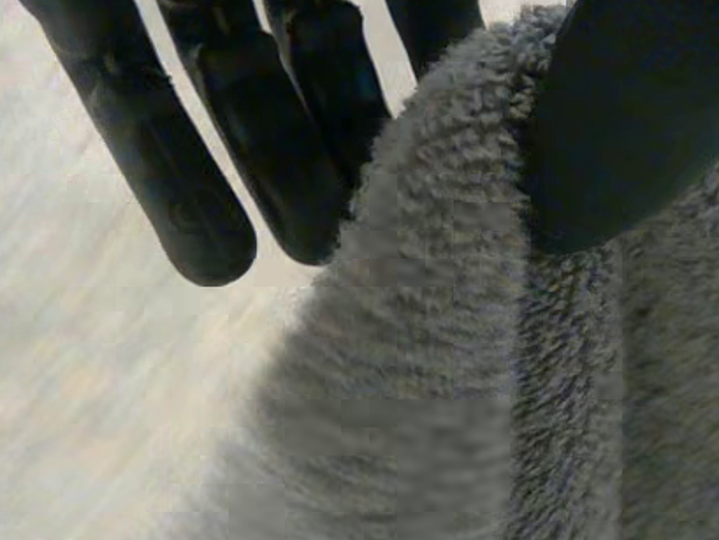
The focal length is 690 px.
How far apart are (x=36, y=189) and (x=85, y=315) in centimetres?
10.0

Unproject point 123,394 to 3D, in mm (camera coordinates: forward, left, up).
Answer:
(545, 182, -97)

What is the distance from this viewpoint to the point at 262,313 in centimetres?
57.6

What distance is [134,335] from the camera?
21.49 inches

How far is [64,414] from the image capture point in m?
0.533

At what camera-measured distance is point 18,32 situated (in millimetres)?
516

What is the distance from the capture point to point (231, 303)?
56.7cm

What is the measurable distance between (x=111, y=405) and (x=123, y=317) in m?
0.068

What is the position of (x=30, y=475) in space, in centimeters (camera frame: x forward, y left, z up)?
(52.7, 24.4, -15.4)

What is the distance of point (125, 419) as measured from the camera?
1.790 feet

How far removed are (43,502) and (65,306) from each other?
0.148 metres

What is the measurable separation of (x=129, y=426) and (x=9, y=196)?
19.4 cm

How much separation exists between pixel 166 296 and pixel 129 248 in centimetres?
4.6

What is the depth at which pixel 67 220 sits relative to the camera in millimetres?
529

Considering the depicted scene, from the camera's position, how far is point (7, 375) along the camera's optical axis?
52.0 cm

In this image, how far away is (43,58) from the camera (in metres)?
0.521

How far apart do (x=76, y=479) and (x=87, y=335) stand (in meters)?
0.110

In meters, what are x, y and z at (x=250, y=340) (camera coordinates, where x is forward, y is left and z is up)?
(0.573, 0.089, -0.058)
